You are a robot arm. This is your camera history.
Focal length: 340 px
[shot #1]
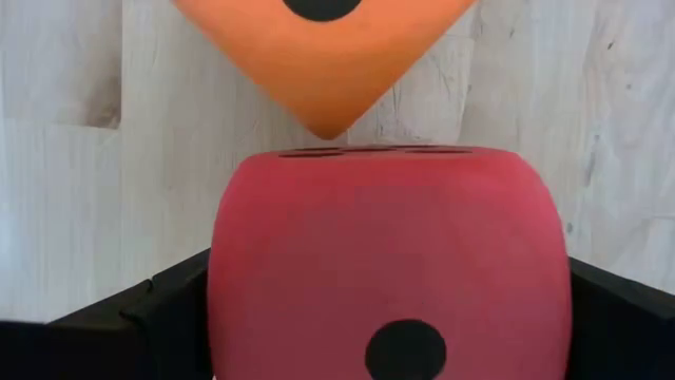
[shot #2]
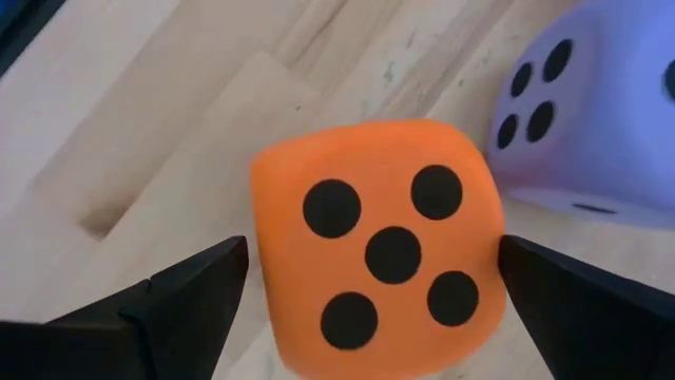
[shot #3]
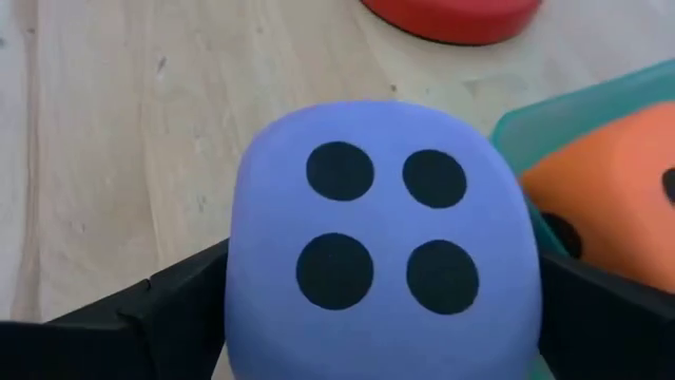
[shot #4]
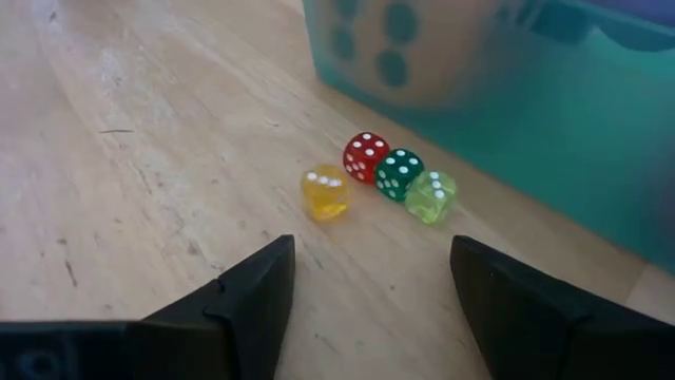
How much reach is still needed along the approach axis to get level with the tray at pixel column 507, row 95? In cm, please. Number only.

2.1

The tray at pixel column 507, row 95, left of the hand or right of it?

right

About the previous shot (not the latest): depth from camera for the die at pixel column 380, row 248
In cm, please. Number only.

8.1

